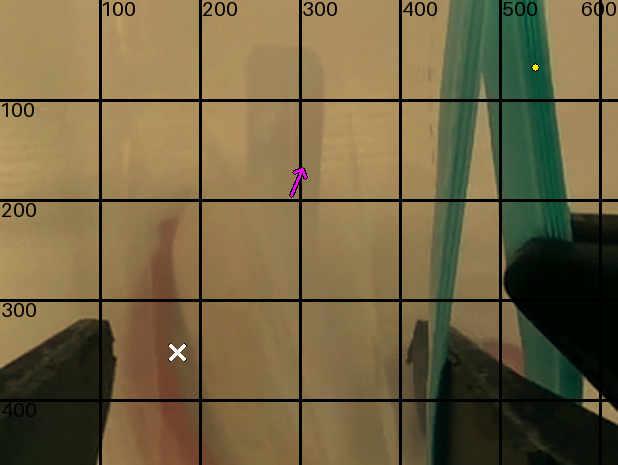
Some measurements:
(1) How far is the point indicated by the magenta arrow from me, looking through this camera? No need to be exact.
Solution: 0.31 meters.
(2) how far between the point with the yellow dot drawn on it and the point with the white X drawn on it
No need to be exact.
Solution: 0.21 meters.
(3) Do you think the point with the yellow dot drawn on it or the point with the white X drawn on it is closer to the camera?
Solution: The point with the yellow dot drawn on it.
